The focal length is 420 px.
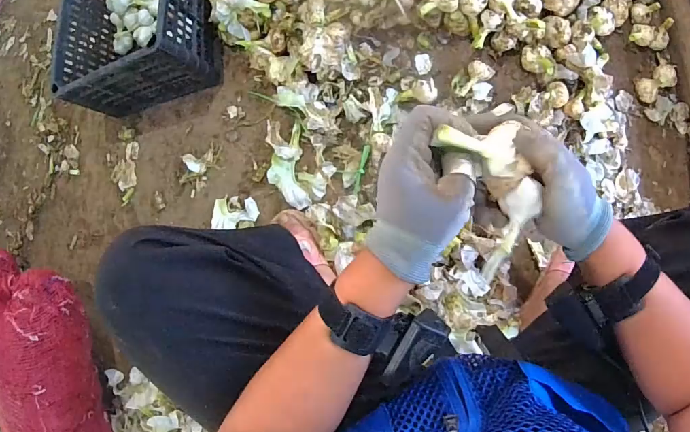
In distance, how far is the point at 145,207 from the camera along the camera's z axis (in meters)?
0.817

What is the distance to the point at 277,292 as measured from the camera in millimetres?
430

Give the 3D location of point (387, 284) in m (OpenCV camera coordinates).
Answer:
(0.032, 0.052, 0.317)

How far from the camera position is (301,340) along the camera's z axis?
31.7 centimetres

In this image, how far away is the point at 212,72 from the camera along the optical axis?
749mm

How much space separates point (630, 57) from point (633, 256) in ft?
2.024

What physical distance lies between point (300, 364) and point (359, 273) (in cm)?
8.7

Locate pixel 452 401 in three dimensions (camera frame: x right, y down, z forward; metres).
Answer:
(0.085, 0.161, 0.325)

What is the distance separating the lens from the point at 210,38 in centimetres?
75.3

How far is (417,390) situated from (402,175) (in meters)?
0.193

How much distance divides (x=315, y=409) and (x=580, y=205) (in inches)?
10.51

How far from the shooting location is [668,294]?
0.265 metres

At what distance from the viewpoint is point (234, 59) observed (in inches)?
30.85

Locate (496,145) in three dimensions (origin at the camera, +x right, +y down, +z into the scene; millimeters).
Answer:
(110, -52, 288)

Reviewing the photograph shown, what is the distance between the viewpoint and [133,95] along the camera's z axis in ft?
2.472

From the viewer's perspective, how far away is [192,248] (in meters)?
0.368

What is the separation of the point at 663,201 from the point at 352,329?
2.364 ft
